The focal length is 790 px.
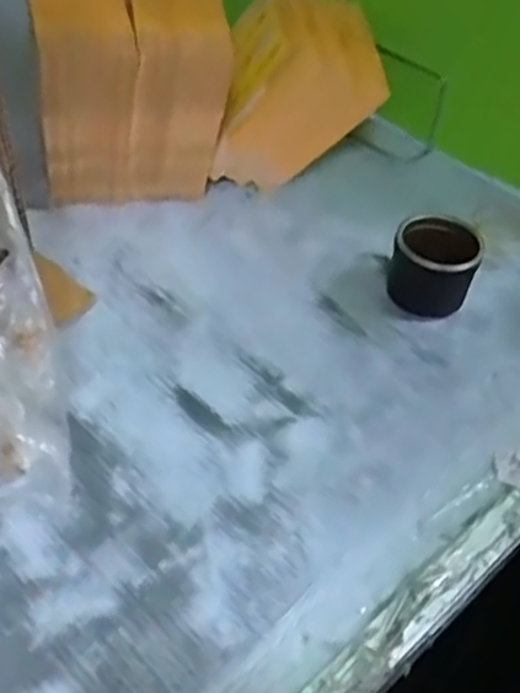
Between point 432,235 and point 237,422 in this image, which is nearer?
point 237,422

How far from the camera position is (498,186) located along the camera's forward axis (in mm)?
735

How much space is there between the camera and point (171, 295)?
2.019ft

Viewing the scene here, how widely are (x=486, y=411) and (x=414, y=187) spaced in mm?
284

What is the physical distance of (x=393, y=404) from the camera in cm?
55.6

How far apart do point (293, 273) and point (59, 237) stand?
0.192 metres

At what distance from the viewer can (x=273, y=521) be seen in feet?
1.583

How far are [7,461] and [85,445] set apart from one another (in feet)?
0.161

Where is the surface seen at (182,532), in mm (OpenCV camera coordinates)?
(-46, 111, 469)

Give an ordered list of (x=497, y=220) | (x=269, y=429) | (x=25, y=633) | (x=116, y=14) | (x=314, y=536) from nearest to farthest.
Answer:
(x=25, y=633) < (x=314, y=536) < (x=269, y=429) < (x=116, y=14) < (x=497, y=220)

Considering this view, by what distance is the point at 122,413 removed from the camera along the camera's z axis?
1.754 feet

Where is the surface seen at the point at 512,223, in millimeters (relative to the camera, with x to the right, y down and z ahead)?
(224, -109, 705)

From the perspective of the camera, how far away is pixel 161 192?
27.35 inches

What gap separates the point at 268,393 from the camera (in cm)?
55.6

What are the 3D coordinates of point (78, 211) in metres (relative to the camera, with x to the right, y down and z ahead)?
(-0.152, -0.112, 0.669)

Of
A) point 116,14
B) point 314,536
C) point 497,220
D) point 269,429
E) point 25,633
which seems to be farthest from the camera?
point 497,220

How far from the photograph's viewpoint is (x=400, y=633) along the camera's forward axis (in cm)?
43.6

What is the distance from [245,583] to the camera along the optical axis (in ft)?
1.487

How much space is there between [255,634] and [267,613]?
0.014 meters

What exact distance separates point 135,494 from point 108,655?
0.102m

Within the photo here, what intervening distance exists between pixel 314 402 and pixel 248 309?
99 mm

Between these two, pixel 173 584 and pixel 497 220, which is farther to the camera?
pixel 497 220

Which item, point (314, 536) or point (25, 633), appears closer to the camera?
point (25, 633)
